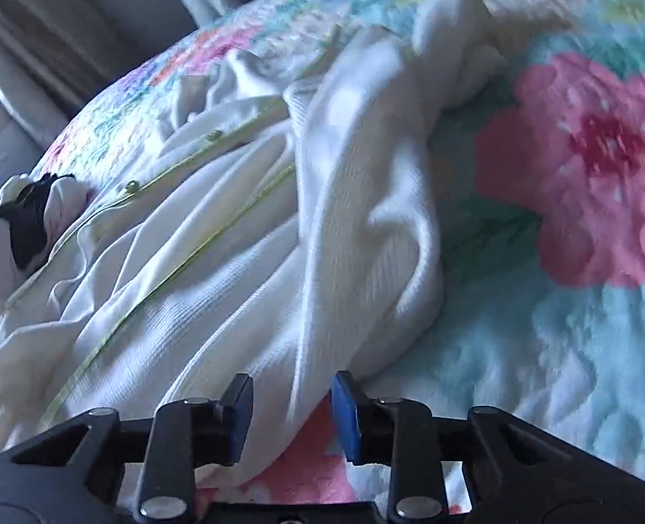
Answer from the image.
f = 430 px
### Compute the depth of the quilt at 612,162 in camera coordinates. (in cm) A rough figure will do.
Roughly 21 cm from the viewpoint.

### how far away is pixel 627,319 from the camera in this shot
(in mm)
Depth: 160 mm.

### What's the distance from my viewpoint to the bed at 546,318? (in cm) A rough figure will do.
18 cm, roughly.

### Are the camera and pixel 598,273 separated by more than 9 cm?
yes

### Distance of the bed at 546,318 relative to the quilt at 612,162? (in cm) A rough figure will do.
Best guess: 11 cm.

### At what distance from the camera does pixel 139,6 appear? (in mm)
About 1299 mm.

